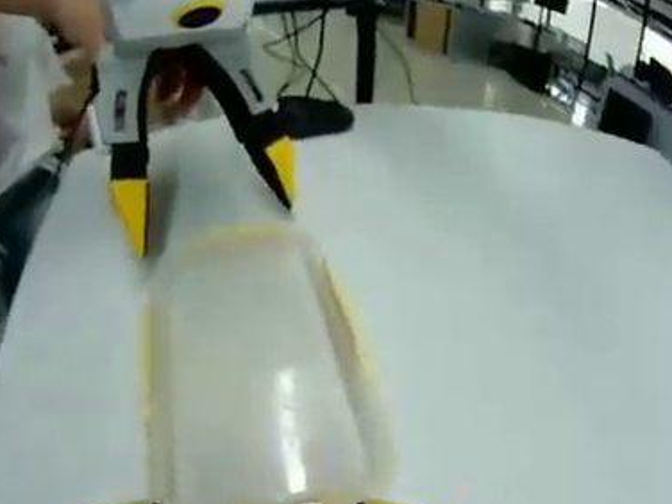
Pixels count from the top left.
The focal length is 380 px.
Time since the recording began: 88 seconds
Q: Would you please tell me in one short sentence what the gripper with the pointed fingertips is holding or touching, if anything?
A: Nothing appears to be held between its open fingers.
Q: What is the distance between the camera and the container at pixel (x=258, y=385) in cm? Just the number.
A: 17.9
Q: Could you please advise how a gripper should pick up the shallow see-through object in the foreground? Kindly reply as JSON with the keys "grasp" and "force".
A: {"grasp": "close on the raised rim at one edge", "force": "gentle"}
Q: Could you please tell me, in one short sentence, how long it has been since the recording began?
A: It has been 88 seconds since the recording began.
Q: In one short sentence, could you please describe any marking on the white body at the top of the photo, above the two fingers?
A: It has a dark oval with a yellow border on it.
